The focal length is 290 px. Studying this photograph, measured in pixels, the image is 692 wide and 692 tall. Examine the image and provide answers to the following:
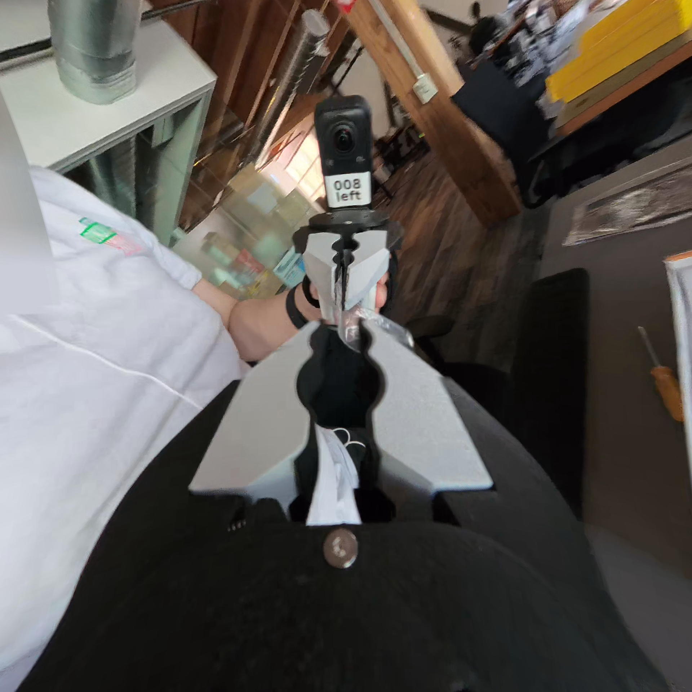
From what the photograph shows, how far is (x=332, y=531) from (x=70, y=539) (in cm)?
28.1

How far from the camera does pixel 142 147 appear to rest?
289.6 centimetres

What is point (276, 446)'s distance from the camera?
2.85 inches

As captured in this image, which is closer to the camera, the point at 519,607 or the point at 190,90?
the point at 519,607

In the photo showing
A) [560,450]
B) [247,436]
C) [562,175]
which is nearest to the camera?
[247,436]

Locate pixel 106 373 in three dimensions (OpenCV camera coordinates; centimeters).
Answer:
(-21.9, 2.5, 26.5)

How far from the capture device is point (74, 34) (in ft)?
5.332

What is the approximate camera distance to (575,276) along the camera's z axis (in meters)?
0.515

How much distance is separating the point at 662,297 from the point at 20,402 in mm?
720

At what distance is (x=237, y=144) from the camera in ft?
9.901

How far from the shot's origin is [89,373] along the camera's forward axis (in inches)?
10.13

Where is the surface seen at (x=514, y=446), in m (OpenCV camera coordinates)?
(0.042, 0.025, 0.072)

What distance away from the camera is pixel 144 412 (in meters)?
0.277

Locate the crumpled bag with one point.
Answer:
(389, 329)

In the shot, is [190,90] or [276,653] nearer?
[276,653]

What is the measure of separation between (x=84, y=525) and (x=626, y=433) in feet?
1.777

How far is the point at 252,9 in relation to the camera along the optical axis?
141.01 inches

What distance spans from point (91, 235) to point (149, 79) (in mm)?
2971

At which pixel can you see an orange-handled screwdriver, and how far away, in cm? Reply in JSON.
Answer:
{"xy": [666, 393], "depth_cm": 32.6}
